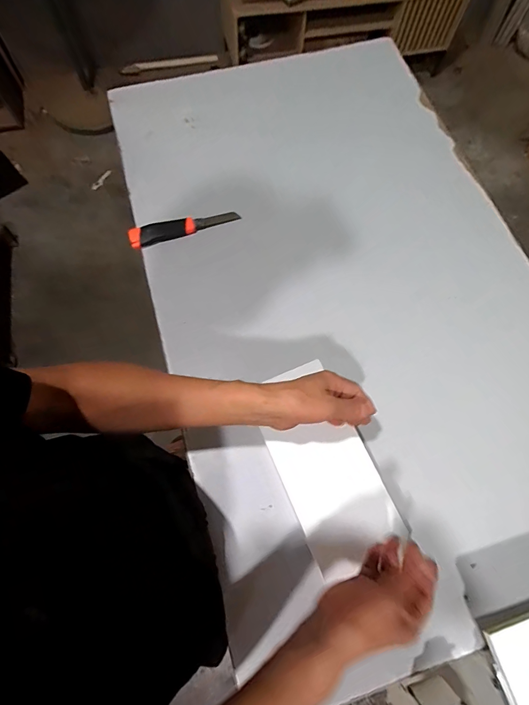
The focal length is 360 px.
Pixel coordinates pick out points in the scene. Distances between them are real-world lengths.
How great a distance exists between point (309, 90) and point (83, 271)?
1241 mm

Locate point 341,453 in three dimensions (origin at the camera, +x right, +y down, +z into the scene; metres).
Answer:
(0.114, 0.149, 0.540)

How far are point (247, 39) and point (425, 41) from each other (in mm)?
1018

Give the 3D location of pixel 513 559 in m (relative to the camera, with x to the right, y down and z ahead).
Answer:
(0.358, 0.298, 0.522)

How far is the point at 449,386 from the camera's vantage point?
68.3 centimetres

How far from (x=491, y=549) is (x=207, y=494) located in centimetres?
42.5

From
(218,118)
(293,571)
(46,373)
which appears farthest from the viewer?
(218,118)

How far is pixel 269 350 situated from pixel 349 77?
2.249 feet

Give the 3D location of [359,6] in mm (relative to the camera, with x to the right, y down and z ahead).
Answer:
(466, -1691, 1775)

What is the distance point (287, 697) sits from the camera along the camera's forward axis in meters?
0.33

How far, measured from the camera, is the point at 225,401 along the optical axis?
1.367ft

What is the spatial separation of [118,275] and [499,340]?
1.50 m

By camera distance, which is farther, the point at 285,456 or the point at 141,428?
the point at 285,456

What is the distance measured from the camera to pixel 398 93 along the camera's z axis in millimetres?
847

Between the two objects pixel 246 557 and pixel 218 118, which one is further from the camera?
pixel 218 118

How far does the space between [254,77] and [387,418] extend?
2.565ft

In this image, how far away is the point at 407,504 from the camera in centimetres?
53.9

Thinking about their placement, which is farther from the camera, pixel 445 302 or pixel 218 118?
pixel 218 118

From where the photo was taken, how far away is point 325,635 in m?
0.35

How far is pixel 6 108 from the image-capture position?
6.165 ft

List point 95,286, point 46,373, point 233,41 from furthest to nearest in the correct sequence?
point 233,41
point 95,286
point 46,373

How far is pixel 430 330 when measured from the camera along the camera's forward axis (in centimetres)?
70.4

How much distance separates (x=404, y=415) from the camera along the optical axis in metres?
0.67
